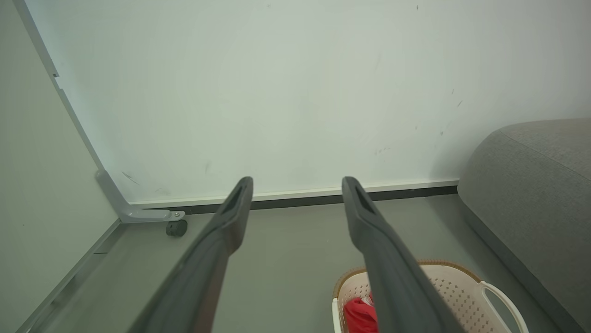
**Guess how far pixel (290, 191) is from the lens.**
76.6 cm

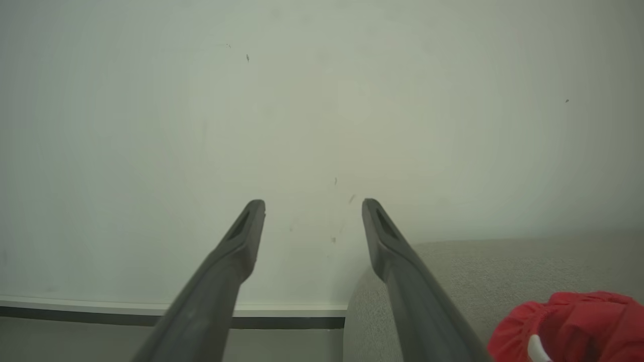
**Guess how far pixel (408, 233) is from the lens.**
48.8 cm

